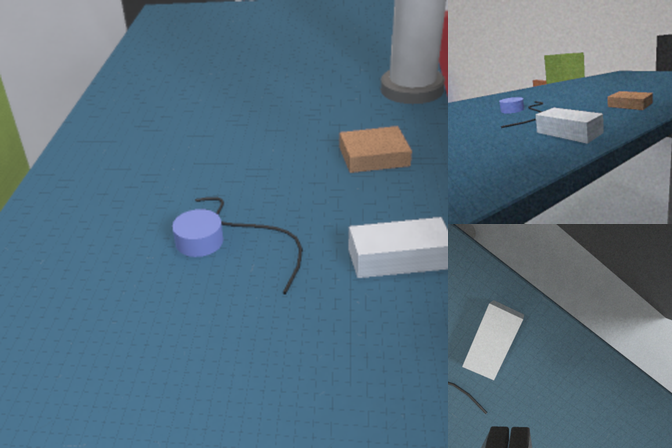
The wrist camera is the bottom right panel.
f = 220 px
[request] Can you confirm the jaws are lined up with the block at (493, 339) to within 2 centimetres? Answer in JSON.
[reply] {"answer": false}
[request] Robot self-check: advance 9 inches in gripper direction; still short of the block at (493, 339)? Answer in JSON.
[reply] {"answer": false}
